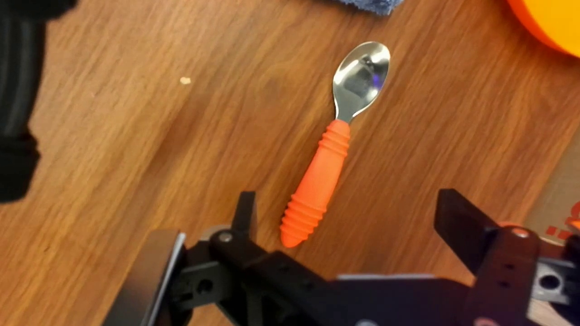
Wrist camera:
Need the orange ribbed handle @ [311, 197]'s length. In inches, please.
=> approx. 3.3 inches
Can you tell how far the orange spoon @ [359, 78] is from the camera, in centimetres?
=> approx. 20.2 centimetres
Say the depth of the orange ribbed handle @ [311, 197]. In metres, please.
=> approx. 0.201 metres
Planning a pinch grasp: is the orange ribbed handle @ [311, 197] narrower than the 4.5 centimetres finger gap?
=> yes
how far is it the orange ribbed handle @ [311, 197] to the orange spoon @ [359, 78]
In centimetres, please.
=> approx. 7.8 centimetres
